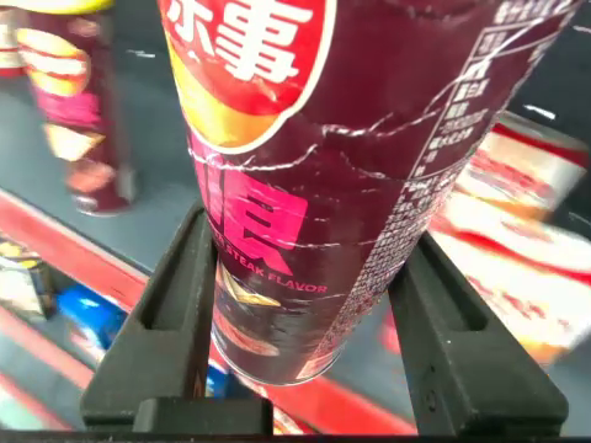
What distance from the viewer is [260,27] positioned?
49 mm

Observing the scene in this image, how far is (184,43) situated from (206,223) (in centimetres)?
5.9

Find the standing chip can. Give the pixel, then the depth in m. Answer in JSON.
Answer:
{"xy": [72, 111], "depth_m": 0.303}

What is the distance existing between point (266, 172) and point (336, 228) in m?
0.02

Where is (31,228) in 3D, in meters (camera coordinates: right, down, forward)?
(-0.281, 0.007, 0.410)

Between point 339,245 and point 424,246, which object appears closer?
point 339,245

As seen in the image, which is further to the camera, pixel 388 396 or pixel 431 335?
pixel 388 396

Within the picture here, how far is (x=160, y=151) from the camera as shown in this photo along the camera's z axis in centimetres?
48.2

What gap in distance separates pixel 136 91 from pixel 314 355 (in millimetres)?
550

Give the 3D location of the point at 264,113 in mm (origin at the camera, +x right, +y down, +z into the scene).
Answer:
(-5, -15, 57)

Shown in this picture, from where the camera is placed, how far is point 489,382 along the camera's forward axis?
0.240ft

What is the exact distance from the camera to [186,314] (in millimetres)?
83

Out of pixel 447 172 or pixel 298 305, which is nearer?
pixel 447 172

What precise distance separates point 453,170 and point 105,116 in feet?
1.03

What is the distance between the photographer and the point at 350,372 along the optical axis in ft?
1.10

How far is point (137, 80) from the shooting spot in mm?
581

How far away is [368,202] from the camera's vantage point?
6.8cm

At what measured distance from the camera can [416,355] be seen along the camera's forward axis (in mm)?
93
